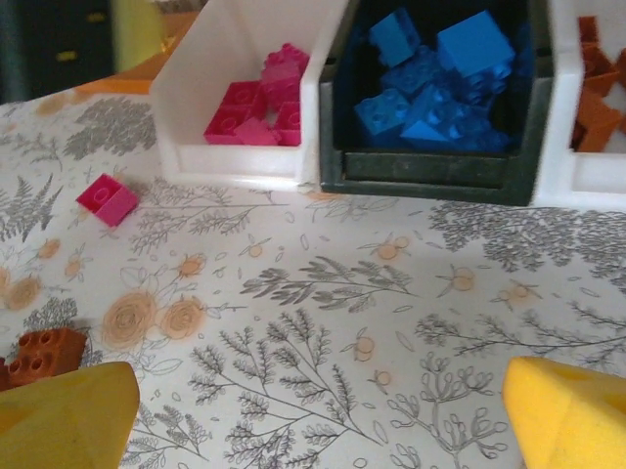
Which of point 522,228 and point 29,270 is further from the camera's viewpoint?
point 29,270

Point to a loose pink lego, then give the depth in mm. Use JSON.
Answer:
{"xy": [108, 198], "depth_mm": 298}

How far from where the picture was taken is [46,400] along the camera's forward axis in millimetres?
71

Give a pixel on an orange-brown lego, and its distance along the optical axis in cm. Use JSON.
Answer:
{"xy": [44, 352], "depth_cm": 23.7}

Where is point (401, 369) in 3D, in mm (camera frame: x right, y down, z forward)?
(45, 72, 202)

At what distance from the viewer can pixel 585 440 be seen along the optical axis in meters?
0.07

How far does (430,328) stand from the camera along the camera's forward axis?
0.21 m

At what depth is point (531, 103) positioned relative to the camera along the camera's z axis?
18.8 cm

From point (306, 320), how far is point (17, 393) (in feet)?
0.54

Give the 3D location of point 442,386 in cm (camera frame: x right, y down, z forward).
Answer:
(6.5, 7.8, 19.3)

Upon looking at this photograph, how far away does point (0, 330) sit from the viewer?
0.28 meters

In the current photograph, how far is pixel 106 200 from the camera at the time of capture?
298 millimetres

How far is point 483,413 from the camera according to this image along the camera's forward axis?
183mm

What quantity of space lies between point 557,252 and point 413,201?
0.09 metres

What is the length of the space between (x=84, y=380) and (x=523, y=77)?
0.23 metres

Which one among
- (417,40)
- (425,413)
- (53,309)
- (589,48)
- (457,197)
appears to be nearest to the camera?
(425,413)

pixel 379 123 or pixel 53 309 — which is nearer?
pixel 379 123

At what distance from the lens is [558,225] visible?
223mm

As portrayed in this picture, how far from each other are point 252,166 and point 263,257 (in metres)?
0.06
